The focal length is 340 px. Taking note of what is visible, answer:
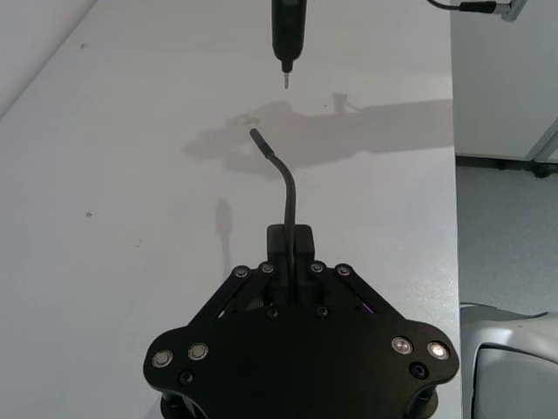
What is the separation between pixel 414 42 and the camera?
508 millimetres

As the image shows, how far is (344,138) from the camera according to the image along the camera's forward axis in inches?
16.80

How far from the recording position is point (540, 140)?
3.962 feet

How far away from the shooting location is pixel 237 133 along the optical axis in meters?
0.434

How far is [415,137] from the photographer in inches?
16.44

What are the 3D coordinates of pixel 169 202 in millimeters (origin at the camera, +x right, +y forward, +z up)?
(-125, 387, 1)

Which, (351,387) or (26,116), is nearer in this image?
(351,387)

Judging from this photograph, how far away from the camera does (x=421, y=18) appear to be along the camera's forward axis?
541mm

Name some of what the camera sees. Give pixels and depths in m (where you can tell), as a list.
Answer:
- data cable (288, 187)
- white table (132, 175): 0.408 m

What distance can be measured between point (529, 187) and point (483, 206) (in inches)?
8.53

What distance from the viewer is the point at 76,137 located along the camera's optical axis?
44.2cm

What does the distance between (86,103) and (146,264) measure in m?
0.269

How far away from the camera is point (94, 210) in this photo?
0.386 meters

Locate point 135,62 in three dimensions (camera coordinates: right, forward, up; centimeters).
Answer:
(-21.8, 51.4, 21.4)

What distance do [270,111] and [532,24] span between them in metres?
0.906

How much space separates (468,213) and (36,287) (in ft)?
4.337

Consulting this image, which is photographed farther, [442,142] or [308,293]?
[442,142]

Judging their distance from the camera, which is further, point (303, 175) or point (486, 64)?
point (486, 64)
